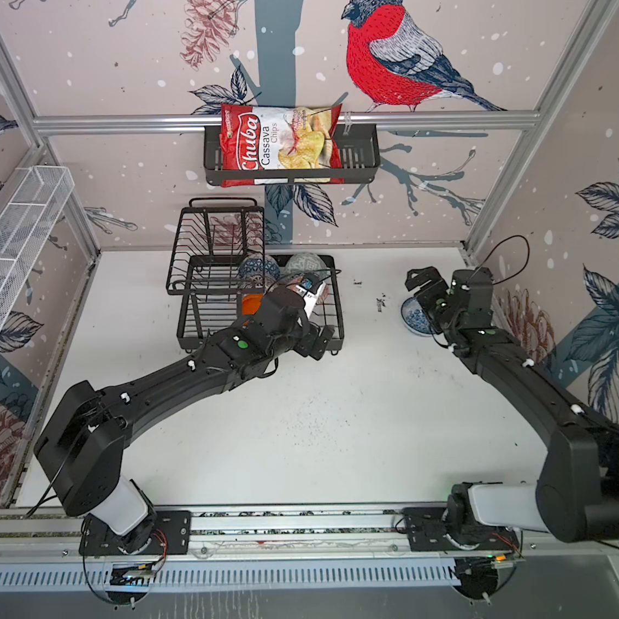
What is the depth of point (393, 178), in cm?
112.4
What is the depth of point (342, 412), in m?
0.901
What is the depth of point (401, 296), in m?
1.122
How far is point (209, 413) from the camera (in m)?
0.902
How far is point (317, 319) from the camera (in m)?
1.062
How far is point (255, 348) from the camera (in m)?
0.600
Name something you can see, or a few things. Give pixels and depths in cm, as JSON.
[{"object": "dark blue patterned bowl", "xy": [259, 268], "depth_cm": 114.0}]
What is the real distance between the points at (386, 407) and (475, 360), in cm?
33.5
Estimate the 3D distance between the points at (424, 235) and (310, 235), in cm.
36.5
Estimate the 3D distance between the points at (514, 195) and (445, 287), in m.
0.524
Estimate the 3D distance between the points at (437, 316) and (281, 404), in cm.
39.7
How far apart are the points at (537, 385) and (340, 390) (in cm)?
47.0
